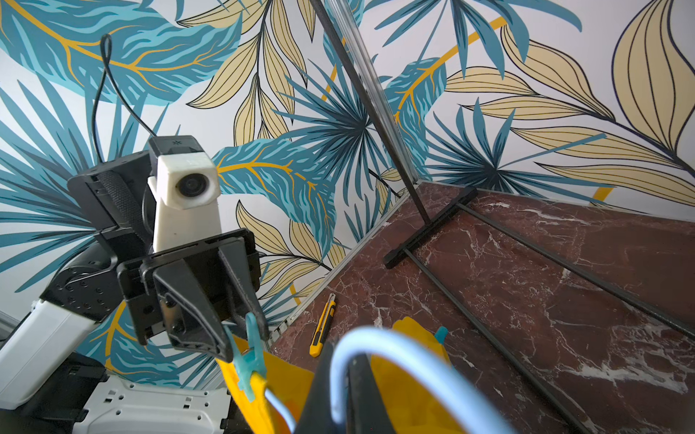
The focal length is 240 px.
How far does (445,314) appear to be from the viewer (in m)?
0.51

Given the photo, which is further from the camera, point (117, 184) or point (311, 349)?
point (311, 349)

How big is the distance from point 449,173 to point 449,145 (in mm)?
101

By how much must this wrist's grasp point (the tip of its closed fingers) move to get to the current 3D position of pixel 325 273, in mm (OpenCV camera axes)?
(-56, 145, 764)

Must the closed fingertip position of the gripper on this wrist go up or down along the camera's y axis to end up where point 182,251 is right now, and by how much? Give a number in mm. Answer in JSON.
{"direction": "up", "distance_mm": 23}

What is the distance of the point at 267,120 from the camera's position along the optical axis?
0.65 metres

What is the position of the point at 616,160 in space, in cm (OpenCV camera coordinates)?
(50.7, -9.2, 44.9)

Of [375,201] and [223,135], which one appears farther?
[375,201]

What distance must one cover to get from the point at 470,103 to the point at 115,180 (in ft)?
2.21

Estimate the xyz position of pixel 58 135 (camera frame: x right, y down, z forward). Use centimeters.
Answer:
(-54.8, -14.1, 47.1)

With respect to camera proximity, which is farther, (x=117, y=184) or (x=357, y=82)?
(x=357, y=82)

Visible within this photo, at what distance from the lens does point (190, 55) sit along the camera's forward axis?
0.54 meters

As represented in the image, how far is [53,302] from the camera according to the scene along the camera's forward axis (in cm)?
23.9

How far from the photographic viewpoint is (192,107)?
56.5 centimetres

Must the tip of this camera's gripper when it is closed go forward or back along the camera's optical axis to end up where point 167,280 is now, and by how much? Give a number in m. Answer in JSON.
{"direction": "forward", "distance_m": 0.075}

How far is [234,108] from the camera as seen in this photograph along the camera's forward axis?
60.7cm

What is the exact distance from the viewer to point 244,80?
1.985ft

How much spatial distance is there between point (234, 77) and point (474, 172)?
0.69 metres

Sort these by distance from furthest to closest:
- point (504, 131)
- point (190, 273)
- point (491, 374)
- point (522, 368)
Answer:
1. point (504, 131)
2. point (491, 374)
3. point (522, 368)
4. point (190, 273)

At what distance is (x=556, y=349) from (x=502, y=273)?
0.485ft

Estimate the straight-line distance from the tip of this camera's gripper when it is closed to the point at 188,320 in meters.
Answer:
0.15

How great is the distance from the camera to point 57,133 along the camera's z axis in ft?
1.54

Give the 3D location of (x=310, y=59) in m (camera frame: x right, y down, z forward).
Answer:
(-0.086, -0.398, 0.675)

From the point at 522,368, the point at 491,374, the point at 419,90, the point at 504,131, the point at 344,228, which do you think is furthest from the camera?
the point at 344,228

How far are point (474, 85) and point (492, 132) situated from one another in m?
0.12

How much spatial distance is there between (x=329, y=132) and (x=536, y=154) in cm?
52.8

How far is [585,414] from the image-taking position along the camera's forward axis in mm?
321
